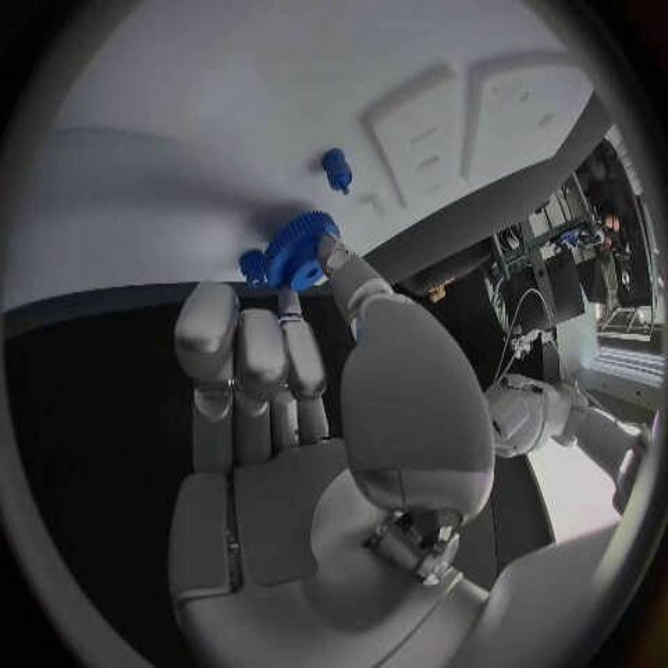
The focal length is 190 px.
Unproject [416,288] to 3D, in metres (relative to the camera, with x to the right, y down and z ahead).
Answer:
(0.655, -0.267, 1.287)

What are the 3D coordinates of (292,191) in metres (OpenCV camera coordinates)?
(-0.022, -0.072, 0.104)

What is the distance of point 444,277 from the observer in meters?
1.204

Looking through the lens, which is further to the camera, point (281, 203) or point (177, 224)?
point (281, 203)

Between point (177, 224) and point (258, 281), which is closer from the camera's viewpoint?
point (177, 224)

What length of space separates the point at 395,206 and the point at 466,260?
4.195ft

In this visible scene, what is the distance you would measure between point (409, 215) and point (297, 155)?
0.505 feet

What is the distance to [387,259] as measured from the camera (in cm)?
34.1

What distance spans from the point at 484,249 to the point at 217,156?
1404mm

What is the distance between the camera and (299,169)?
0.296 ft

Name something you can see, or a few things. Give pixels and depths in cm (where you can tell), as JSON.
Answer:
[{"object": "small blue peg", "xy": [334, 167], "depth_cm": 8.6}, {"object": "board", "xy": [210, 98]}, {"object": "gear", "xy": [299, 249]}]

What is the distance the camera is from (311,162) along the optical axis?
88mm

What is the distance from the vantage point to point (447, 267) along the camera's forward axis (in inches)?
45.49

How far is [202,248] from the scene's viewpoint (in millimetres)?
113

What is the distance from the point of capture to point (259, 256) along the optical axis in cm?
14.8

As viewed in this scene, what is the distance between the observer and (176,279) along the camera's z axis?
0.126 metres

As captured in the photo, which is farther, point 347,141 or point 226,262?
point 226,262
